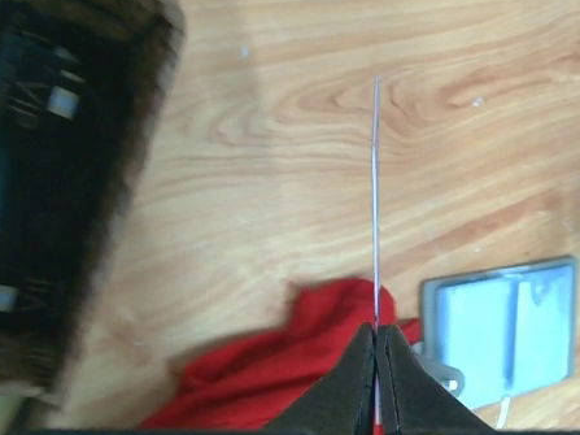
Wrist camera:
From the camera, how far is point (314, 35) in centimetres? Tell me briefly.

Roughly 32.3 cm from the viewpoint.

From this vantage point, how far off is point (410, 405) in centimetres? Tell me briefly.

Roughly 8.3 cm.

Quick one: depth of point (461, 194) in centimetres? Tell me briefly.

Roughly 37.6 cm from the viewpoint.

